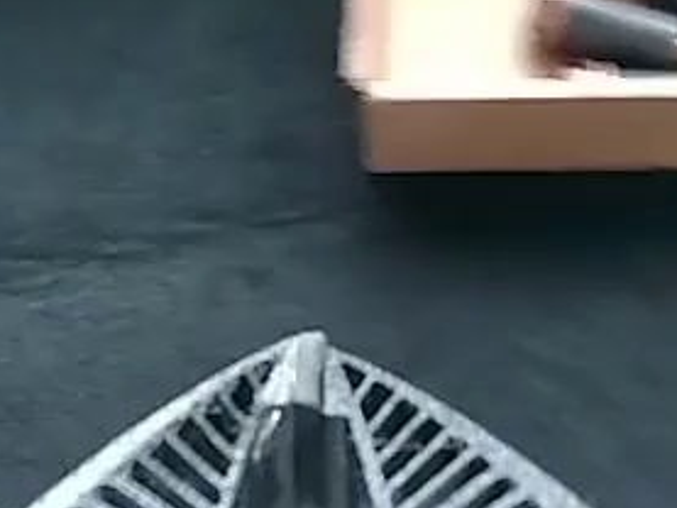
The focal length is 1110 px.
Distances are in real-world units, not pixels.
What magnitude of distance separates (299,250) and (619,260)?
80 millimetres

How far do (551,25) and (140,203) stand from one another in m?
0.11

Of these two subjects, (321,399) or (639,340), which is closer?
(321,399)

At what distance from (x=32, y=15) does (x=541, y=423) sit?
0.18 m

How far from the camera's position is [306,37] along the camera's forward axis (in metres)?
0.31

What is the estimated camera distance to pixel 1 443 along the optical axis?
26.2cm

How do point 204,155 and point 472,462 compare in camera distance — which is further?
point 204,155

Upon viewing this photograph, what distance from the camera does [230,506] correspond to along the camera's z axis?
0.335ft

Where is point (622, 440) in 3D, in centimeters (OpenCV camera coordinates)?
(6.5, 4.3, 25.5)

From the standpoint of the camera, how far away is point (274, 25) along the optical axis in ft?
1.02

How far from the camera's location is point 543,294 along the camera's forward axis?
10.60 inches

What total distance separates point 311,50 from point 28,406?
0.394ft

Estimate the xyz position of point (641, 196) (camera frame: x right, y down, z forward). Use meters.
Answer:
(0.078, -0.015, 0.282)

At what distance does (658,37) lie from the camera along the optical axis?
27.2 centimetres

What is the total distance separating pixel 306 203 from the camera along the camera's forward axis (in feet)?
0.92

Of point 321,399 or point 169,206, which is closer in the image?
point 321,399

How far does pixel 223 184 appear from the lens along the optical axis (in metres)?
0.29

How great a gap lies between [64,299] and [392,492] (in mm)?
189

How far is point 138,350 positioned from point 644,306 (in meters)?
0.12

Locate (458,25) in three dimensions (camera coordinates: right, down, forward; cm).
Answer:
(3.2, -6.0, 28.9)

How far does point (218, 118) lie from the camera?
29.7cm
